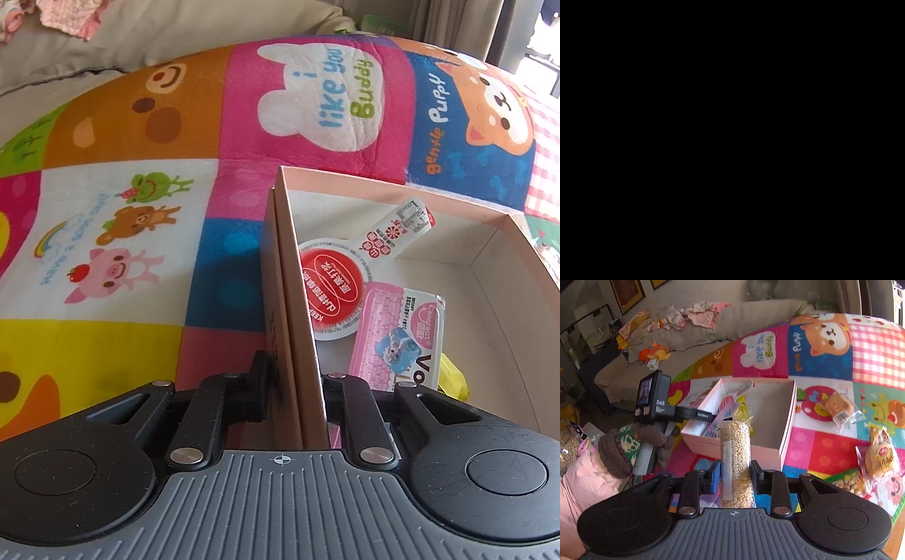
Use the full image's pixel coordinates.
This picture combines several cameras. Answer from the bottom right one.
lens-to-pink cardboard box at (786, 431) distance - 26.8 centimeters
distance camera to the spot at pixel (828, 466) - 25.6 centimeters
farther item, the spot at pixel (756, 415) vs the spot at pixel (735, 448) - the spot at pixel (756, 415)
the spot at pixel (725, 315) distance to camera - 99.3 centimeters
